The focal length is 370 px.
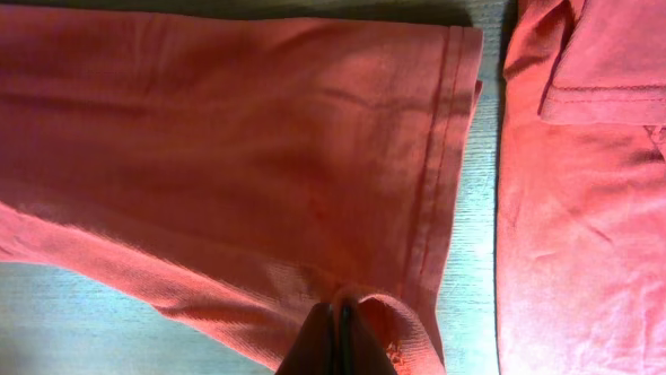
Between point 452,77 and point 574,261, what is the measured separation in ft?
0.46

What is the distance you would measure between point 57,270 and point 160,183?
0.16m

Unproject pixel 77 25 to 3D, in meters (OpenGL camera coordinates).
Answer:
(-0.138, 0.088, -0.197)

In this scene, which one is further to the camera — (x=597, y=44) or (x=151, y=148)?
(x=151, y=148)

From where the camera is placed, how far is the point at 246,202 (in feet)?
0.68

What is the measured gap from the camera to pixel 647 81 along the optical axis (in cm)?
16.4

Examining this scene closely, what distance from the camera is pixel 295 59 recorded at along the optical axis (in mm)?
185

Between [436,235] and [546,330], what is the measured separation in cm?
12.9

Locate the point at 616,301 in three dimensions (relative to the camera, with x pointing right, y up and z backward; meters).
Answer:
(0.181, -0.072, -0.230)

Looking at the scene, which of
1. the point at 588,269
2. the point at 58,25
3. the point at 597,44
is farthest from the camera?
the point at 588,269

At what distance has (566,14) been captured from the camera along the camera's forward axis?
156 millimetres

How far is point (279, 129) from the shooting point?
0.20 metres

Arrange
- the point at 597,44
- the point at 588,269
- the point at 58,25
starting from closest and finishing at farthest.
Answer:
the point at 597,44 < the point at 58,25 < the point at 588,269

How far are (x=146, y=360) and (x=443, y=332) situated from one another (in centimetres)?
27.2

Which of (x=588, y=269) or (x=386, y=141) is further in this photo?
(x=588, y=269)

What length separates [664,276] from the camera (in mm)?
216

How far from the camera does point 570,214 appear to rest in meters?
0.21

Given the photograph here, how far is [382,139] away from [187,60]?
11.1 cm

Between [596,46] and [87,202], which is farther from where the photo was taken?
[87,202]

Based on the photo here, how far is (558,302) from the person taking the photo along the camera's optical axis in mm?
237

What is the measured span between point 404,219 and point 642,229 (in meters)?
0.14

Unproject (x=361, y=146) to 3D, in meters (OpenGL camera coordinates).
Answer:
(0.015, 0.022, -0.193)

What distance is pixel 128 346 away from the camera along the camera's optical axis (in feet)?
1.10
